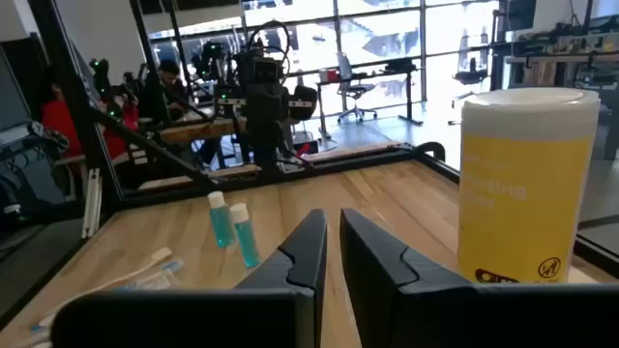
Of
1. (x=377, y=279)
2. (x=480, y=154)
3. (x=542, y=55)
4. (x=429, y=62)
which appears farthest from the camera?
(x=429, y=62)

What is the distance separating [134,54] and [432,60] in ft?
12.85

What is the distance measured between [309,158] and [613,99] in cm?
306.6

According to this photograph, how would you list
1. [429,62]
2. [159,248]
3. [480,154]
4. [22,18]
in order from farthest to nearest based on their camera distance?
[429,62] → [22,18] → [159,248] → [480,154]

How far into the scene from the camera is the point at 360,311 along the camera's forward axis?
0.09 meters

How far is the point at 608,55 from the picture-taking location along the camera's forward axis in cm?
248.0

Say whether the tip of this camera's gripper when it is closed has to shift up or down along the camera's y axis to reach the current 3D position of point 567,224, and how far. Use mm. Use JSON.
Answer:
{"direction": "down", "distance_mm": 30}

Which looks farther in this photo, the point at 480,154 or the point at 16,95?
the point at 16,95

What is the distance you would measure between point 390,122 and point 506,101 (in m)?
4.18

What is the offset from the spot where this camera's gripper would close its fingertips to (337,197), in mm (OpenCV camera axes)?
(48, 35, 520)

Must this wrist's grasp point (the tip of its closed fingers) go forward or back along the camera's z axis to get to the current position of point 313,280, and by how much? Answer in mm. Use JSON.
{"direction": "back", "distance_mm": 49}

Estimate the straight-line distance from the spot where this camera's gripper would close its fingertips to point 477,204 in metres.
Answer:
0.25

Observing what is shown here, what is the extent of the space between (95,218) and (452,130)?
364.8 centimetres

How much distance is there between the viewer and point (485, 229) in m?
0.30

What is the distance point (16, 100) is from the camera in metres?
2.67

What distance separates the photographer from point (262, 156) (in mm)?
738

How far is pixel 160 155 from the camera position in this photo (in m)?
0.69

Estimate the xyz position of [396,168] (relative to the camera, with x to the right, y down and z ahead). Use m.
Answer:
(0.207, -0.005, 0.733)

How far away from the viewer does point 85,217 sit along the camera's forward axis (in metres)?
0.63

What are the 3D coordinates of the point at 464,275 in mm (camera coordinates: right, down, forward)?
(174, 115, 344)

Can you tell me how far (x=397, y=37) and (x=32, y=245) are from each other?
484.0 centimetres

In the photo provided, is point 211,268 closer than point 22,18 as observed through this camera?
Yes

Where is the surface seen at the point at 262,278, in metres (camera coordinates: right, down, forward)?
(-0.009, 0.021, 0.060)

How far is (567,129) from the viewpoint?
24.7 centimetres

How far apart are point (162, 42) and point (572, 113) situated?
379.9 centimetres

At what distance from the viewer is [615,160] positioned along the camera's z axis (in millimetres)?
2503

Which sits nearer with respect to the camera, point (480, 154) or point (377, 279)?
point (377, 279)
